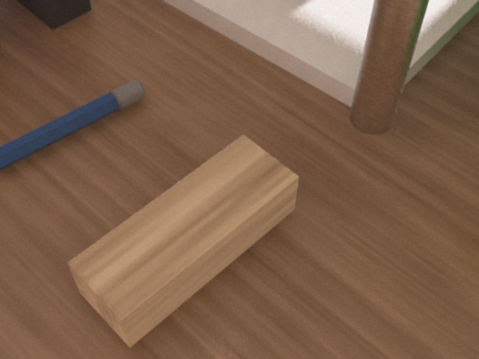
I'd like to know the width of the block @ 184,238.
I'd say 0.033 m.
Let me know the depth of the block @ 184,238.
Depth: 0.200 m.
Give me a length estimate for the block @ 184,238.
Roughly 0.079 m.
